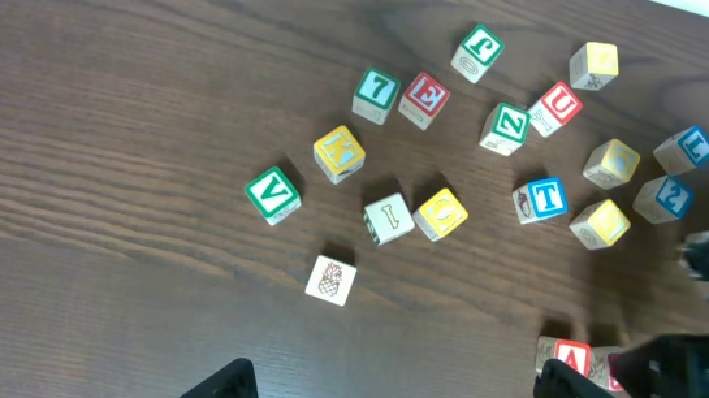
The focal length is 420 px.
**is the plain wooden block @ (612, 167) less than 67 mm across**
yes

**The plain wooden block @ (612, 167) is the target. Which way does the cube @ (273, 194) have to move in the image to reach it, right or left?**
right

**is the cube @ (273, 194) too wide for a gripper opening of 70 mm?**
no

